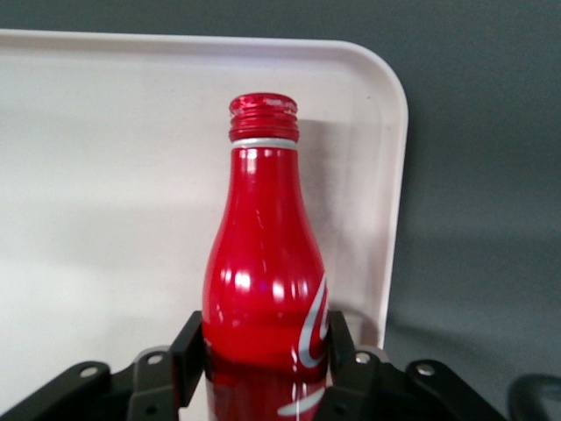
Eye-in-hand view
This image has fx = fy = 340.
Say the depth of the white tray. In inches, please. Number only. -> 7.1
